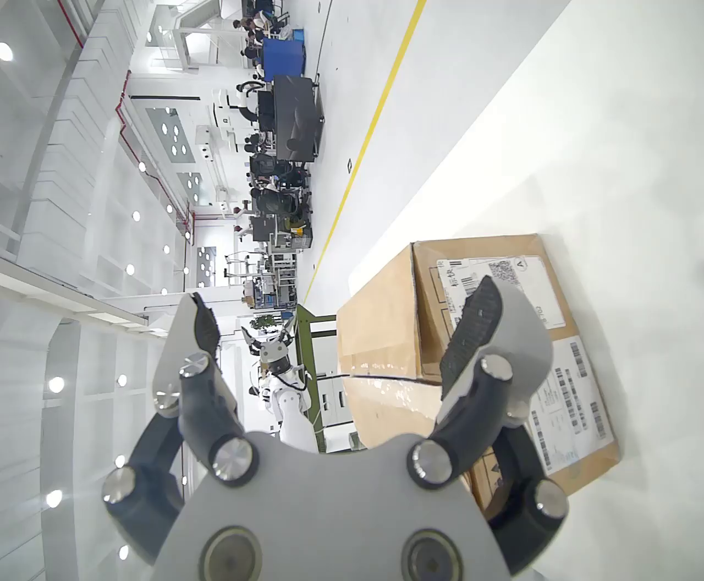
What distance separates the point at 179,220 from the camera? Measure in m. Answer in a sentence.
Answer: I'd estimate 6.64m.
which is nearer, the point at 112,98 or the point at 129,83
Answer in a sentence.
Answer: It looks like the point at 112,98 is nearer.
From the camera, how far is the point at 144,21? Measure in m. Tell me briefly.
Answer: Maybe 4.48m.
